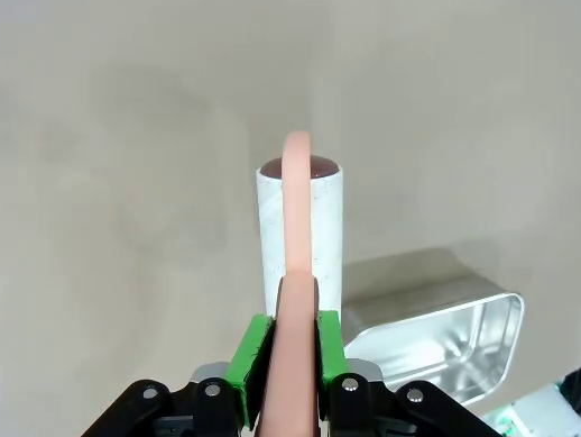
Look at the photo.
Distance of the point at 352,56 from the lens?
276 millimeters
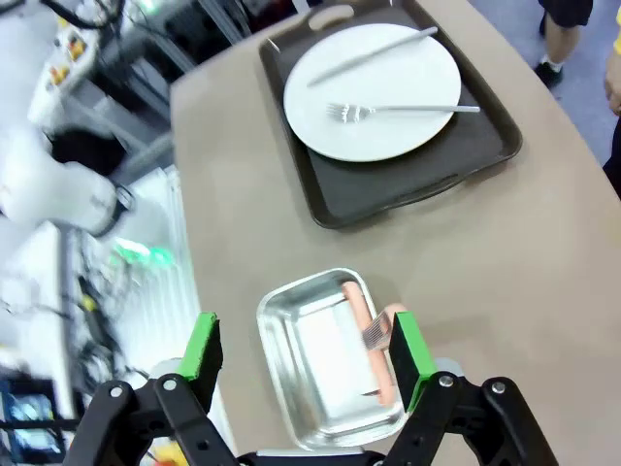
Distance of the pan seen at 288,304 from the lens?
417 millimeters
